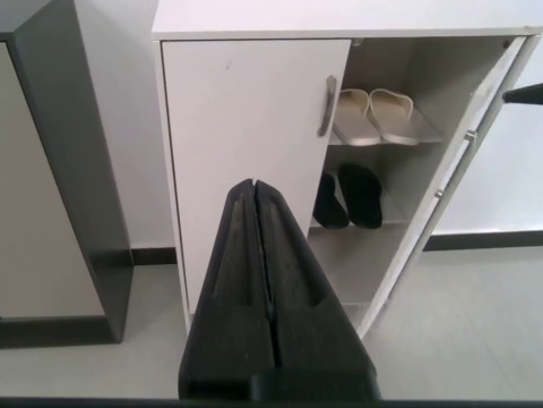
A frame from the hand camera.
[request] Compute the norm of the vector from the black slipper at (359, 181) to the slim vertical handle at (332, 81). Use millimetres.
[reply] ~414 mm
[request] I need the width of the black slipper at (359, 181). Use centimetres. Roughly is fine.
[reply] ~8 cm
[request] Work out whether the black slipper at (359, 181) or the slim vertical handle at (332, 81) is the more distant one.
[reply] the black slipper
